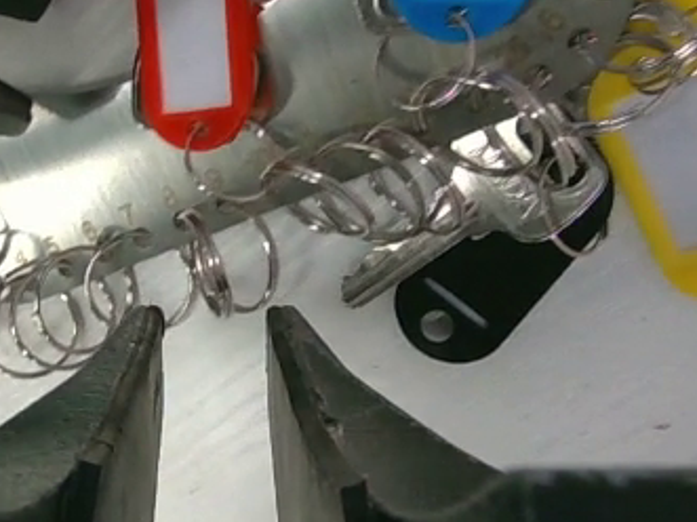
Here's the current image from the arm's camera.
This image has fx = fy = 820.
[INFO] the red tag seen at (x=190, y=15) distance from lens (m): 0.142
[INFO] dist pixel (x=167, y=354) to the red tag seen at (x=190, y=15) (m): 0.072
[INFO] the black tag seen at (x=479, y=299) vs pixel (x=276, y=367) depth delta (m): 0.037
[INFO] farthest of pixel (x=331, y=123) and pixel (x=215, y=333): pixel (x=215, y=333)
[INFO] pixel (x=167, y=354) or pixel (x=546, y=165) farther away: pixel (x=167, y=354)
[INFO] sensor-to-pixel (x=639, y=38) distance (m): 0.136
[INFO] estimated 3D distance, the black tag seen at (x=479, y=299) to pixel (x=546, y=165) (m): 0.027
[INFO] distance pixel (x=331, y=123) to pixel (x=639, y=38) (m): 0.051
